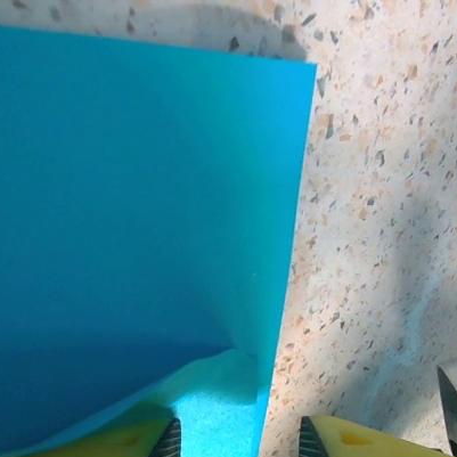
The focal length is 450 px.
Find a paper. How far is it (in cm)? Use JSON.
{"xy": [72, 218], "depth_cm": 5.9}
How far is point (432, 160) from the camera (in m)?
0.120
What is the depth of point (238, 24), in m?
0.066
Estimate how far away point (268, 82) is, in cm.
7.2
